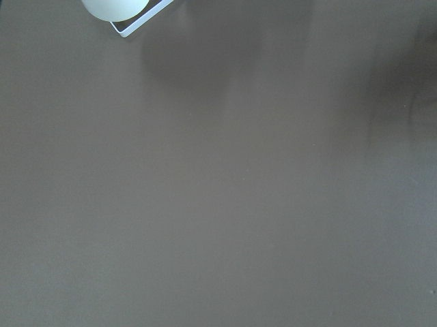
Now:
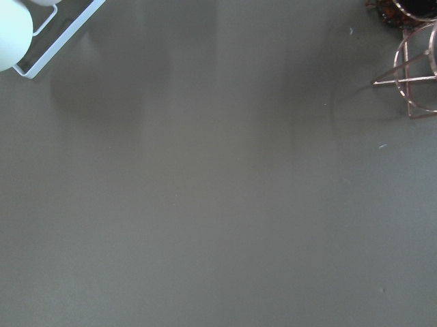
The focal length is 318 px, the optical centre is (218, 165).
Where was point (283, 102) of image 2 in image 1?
[365, 97]
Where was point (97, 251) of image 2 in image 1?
[161, 214]
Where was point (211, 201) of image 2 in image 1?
[280, 182]
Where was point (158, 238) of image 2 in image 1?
[222, 210]
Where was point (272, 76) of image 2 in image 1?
[358, 71]
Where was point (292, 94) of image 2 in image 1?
[375, 91]
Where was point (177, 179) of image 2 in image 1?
[250, 156]
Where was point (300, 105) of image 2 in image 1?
[380, 103]
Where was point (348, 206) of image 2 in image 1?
[412, 207]
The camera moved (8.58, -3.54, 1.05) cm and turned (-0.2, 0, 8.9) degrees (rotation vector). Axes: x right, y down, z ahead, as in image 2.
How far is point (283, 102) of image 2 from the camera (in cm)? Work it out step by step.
In image 1: (365, 97)
Lens distortion: small
Without the rotation = (365, 97) rotated by (0.2, 0, -8.9) degrees = (353, 74)
Shift in x = 353 - 283 = 70 px
Pixels from centre = 353 - 218 = 135 px
Depth = (focal length * move right - pixels from centre * move ahead) / shift = (318 * 8.58 - 135 * 1.05) / 70 = (2728.44 - 141.75) / 70 = 2586.69 / 70 = 37.0 cm
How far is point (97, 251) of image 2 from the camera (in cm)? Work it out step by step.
In image 1: (161, 214)
Lens distortion: small
Without the rotation = (161, 214) rotated by (0.2, 0, -8.9) degrees = (169, 221)
Shift in x = 169 - 97 = 72 px
Pixels from centre = 169 - 218 = -49 px
Depth = (focal length * move right - pixels from centre * move ahead) / shift = (318 * 8.58 - (-49) * 1.05) / 72 = (2728.44 - (-51.45)) / 72 = 2779.89 / 72 = 38.6 cm
